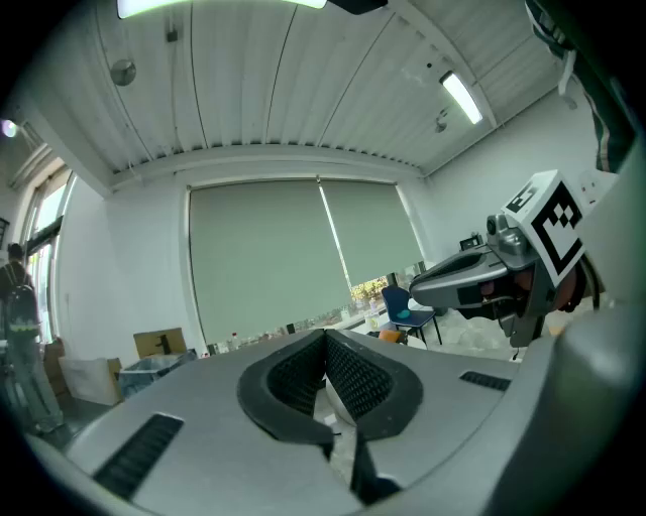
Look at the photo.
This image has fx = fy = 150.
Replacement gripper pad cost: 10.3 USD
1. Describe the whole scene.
A wide fisheye view shows a bright room with white walls, a ribbed ceiling with lights, and a large window covered by shades. A grey gripper with black textured fingers fills the foreground, and another device with a black-and-white marker cube is on the right. A person stands at the far left near some boxes, and a chair sits by the window.
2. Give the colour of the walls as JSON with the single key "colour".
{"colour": "white"}
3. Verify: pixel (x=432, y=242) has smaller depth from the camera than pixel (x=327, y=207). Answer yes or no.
No.
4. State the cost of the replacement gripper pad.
10.3 USD
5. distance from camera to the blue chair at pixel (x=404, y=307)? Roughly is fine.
1.9 m.
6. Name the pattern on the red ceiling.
The ceiling is white, with ridged panels.
